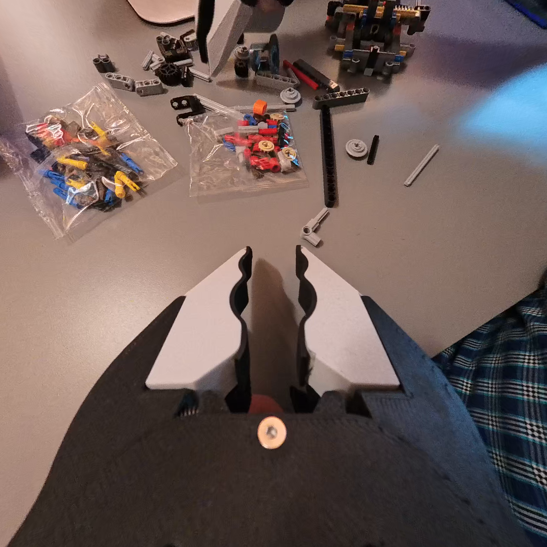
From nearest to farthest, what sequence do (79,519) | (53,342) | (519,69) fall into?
(79,519)
(53,342)
(519,69)

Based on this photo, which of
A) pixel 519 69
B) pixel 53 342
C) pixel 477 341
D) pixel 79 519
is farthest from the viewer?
pixel 519 69

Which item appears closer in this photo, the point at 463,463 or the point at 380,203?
the point at 463,463

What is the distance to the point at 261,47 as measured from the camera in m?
0.22

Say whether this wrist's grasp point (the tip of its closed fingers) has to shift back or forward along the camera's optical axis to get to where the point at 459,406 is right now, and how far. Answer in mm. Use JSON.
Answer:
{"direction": "back", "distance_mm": 94}

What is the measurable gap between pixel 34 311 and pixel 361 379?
196mm

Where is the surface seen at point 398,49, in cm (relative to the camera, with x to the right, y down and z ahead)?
(12.6, -22.6, 23.2)

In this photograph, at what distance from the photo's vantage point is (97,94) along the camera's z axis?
0.19 meters

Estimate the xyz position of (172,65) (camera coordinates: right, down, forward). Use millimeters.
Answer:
(-94, -193, 214)

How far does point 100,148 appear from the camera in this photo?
17.9cm

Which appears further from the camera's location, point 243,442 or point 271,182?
point 271,182

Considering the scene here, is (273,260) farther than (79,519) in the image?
Yes

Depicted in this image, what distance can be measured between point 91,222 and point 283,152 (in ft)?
0.51

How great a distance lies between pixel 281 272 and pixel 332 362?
0.332 feet

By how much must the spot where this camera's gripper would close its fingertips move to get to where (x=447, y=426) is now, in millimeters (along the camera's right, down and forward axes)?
(41, 51, -98)

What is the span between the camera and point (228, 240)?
170mm

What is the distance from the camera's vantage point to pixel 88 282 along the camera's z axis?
154mm

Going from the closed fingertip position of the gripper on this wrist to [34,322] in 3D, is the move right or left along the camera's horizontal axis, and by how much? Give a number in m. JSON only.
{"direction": "left", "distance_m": 0.151}

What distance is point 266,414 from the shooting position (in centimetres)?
5.2

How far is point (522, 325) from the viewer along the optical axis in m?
0.16

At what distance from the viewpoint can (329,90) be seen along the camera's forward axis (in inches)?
8.59

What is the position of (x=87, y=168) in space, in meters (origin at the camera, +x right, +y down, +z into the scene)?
(-0.139, -0.078, 0.171)

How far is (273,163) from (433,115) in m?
0.17

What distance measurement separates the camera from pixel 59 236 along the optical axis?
0.16 metres

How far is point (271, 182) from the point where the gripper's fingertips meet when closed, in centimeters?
6.8

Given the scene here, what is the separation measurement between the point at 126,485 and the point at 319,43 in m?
0.36

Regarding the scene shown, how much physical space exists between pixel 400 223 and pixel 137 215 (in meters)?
0.20
